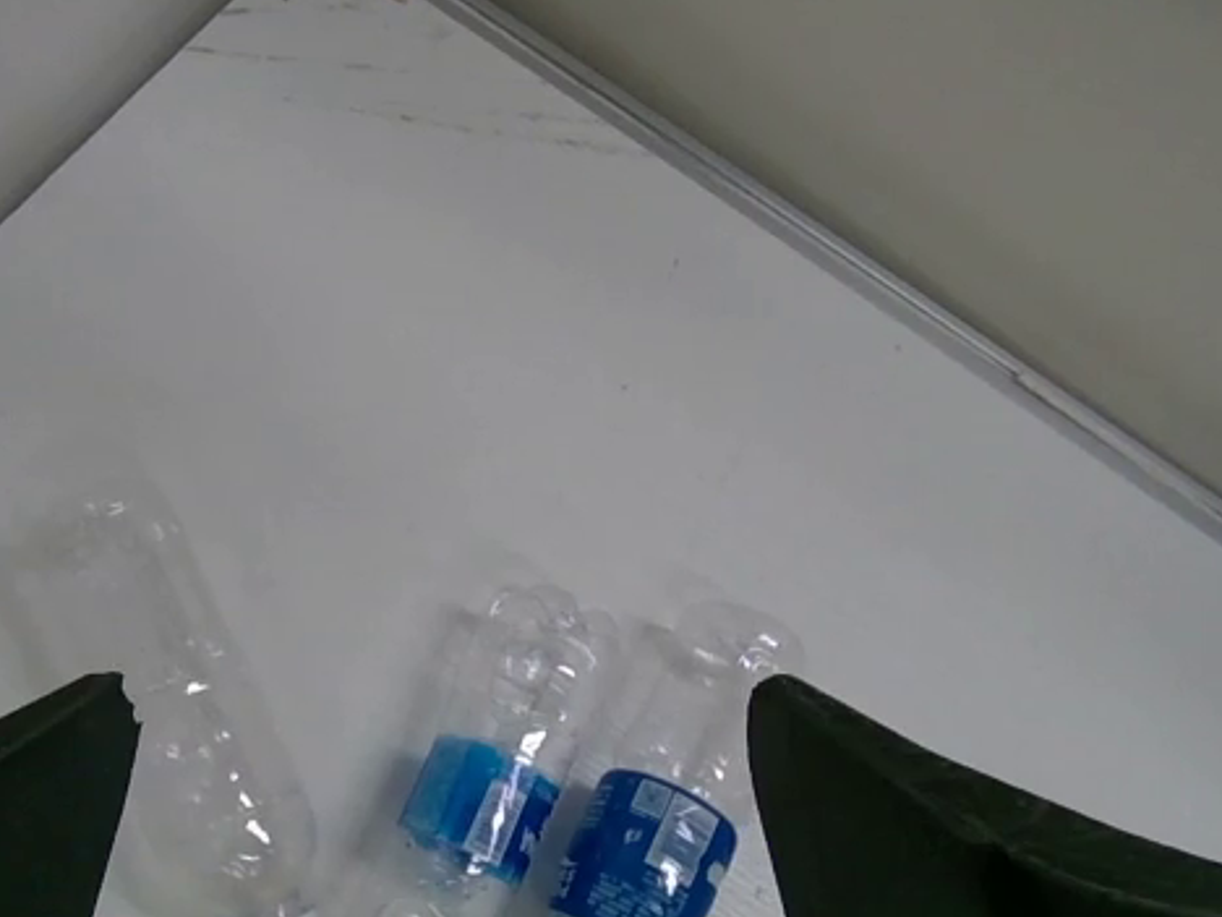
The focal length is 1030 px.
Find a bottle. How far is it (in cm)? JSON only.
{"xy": [654, 845], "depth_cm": 42.2}
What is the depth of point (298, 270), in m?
0.527
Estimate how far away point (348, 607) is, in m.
0.478
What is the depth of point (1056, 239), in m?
0.598
